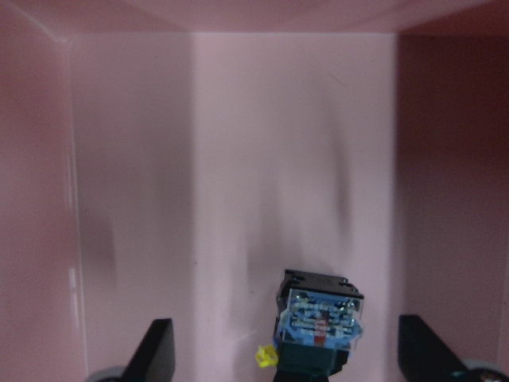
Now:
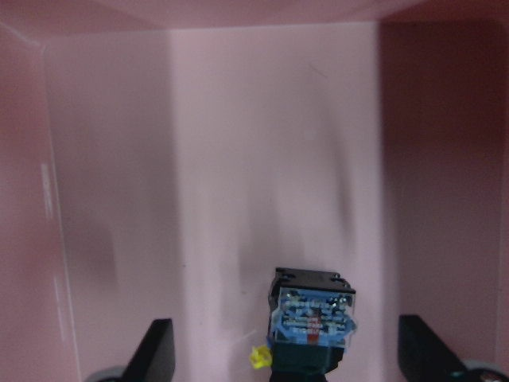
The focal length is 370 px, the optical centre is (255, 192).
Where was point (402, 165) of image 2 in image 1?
[413, 175]
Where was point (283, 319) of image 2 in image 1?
[291, 320]
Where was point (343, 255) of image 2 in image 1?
[351, 260]
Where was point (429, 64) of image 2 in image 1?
[445, 77]
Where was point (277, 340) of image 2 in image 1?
[284, 340]
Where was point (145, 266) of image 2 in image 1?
[156, 262]
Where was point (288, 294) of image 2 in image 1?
[297, 296]
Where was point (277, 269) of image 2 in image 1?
[286, 271]
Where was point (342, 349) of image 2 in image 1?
[347, 353]
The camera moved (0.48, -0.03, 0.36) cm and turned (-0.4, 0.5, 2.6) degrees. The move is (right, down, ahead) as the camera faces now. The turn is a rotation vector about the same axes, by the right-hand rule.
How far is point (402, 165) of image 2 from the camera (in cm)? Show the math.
In image 1: (413, 175)
Lens distortion: small
With the camera's turn undone = (413, 175) rotated by (0.4, -0.5, -2.6) degrees = (408, 165)
Disparity in x = 408 - 402 = 6 px, too small to triangulate
Depth by eye: about 17.8 cm
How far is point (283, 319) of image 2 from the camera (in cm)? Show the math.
In image 1: (291, 320)
Lens distortion: small
With the camera's turn undone = (291, 320) rotated by (0.4, -0.5, -2.6) degrees = (293, 315)
Disparity in x = 293 - 283 = 10 px
Pixels from centre = 293 - 255 = 38 px
Depth = (focal length * move right - pixels from centre * move ahead) / disparity = (370 * 0.48 - 38 * 0.36) / 10 = (177.6 - 13.68) / 10 = 163.92 / 10 = 16.4 cm
